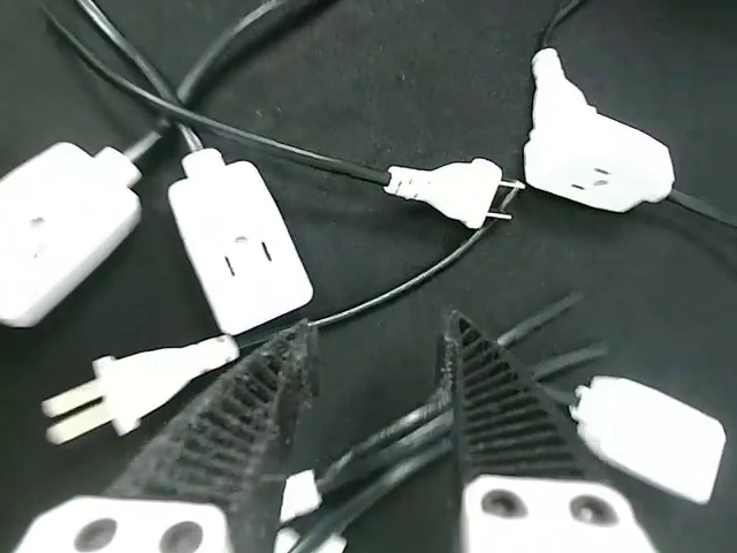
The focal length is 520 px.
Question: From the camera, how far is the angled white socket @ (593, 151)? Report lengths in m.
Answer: It's 0.193 metres away.

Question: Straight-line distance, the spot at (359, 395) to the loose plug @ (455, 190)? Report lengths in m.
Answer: Around 0.079 metres.

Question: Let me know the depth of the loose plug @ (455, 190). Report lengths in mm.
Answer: It's 183 millimetres away.

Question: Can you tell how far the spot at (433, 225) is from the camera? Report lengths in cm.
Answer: Somewhere near 19.9 centimetres.

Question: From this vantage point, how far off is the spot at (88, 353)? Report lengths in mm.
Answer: Maybe 161 millimetres.

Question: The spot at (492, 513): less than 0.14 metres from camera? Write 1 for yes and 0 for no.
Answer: 1

